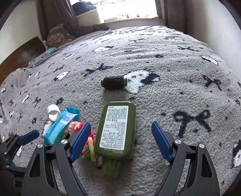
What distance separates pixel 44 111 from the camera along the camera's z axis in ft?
0.671

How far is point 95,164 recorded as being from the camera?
0.107 m

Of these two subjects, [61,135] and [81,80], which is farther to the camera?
[81,80]

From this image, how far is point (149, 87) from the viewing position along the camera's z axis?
182 millimetres

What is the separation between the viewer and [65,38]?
108.9 centimetres

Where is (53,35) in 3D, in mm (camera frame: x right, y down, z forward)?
(-1111, -1063, 968)

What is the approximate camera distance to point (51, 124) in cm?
16.9

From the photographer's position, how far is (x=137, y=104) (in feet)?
0.534

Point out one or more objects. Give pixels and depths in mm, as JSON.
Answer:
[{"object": "green bottle", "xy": [115, 130], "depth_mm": 107}, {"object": "grey fleece blanket", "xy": [180, 75], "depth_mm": 187}]

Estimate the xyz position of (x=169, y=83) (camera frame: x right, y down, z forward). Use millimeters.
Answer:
(107, -35, 179)

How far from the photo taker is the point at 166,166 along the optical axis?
86mm

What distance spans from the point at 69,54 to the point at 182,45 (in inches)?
26.83

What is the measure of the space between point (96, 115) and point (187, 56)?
335mm

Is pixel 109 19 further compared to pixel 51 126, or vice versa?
pixel 109 19

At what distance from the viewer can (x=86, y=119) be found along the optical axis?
0.164 meters

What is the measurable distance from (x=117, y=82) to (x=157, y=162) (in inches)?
6.11

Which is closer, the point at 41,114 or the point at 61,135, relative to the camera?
the point at 61,135

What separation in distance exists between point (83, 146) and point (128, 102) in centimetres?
8.2
